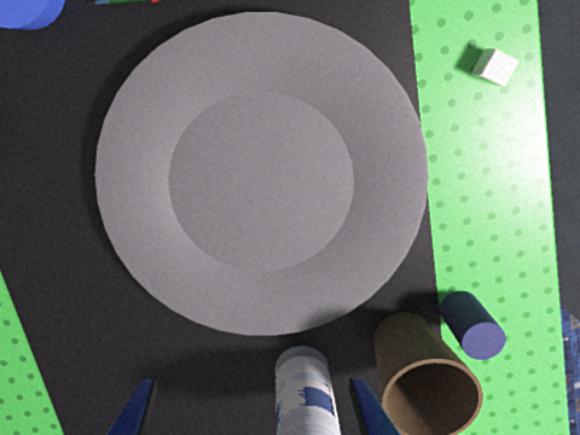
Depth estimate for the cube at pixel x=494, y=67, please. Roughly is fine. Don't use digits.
thirty-four centimetres
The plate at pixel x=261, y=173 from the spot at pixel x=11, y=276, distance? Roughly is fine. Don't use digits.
twenty-two centimetres
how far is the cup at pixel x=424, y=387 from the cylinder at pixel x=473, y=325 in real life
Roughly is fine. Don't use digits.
seven centimetres
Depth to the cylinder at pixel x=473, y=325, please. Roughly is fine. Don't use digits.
thirty-six centimetres
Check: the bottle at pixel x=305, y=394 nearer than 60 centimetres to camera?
yes
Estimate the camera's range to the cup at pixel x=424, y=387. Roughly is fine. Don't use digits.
forty centimetres
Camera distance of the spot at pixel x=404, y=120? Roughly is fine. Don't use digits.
thirty-five centimetres
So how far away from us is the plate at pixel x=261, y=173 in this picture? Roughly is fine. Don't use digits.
thirty-seven centimetres
